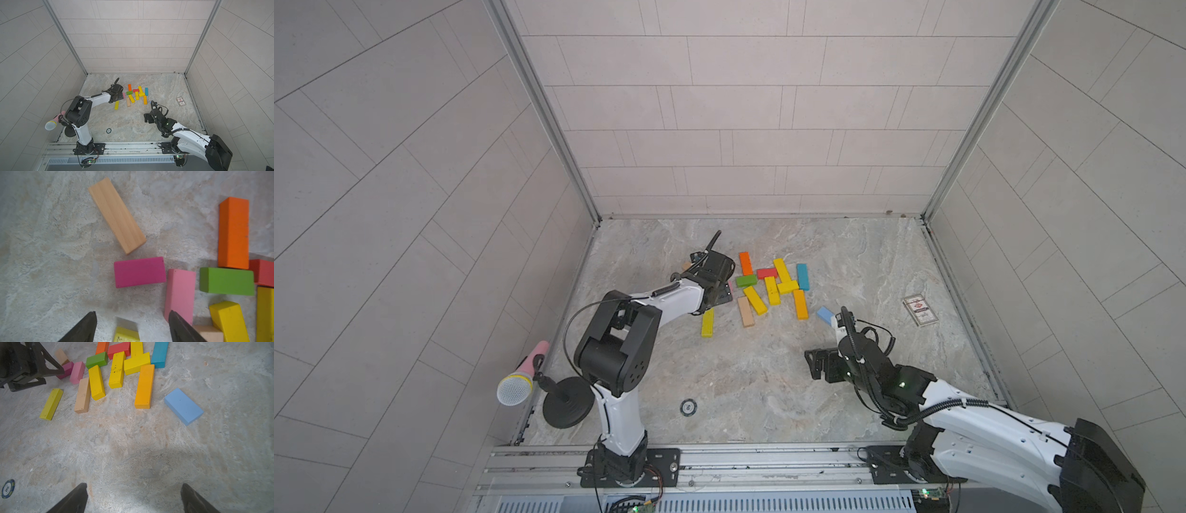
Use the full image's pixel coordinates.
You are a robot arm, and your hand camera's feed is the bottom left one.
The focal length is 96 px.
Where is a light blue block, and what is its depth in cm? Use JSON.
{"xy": [183, 406], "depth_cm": 16.0}
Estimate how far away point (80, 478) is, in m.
0.19
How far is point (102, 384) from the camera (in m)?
0.23
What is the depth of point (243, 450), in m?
0.13
